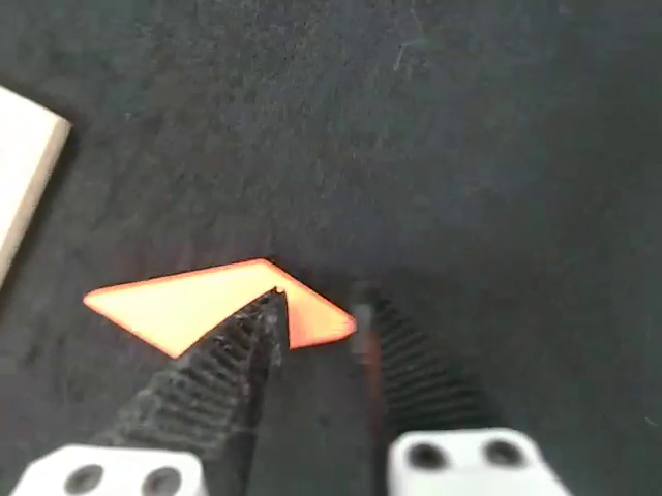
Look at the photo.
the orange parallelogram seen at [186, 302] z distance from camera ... 12.7 cm
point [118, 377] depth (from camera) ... 13.3 cm
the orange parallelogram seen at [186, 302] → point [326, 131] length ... 5.9 cm
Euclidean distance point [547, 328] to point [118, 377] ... 12.7 cm
